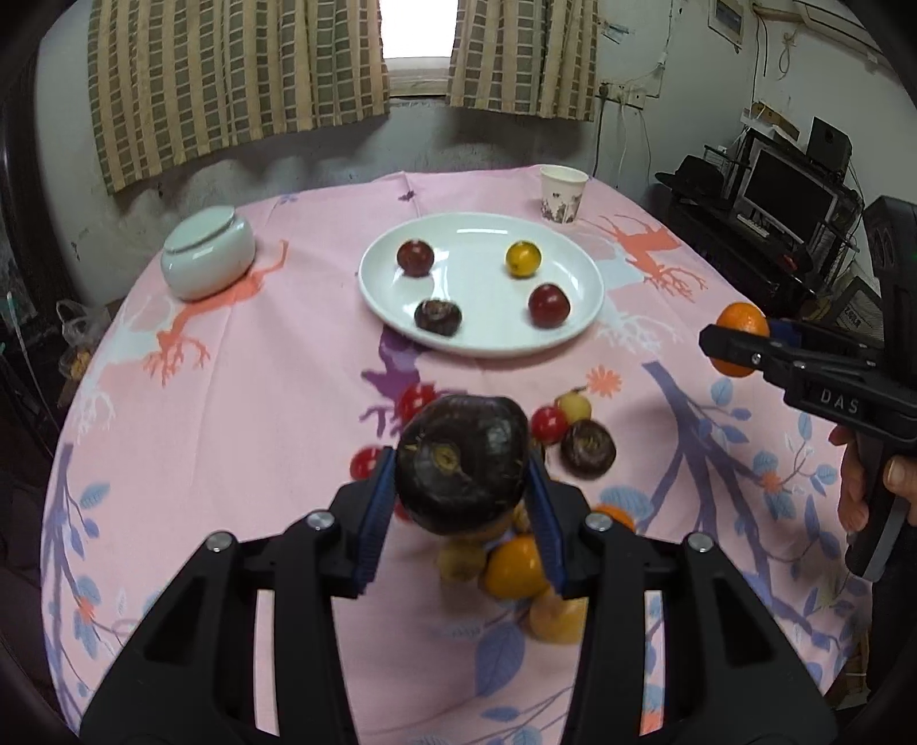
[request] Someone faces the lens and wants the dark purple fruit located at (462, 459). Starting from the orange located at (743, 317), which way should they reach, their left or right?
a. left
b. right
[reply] b
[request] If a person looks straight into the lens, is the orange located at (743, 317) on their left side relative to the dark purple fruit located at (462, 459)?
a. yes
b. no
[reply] a
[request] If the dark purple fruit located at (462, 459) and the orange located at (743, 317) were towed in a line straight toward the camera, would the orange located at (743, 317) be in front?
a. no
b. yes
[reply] a
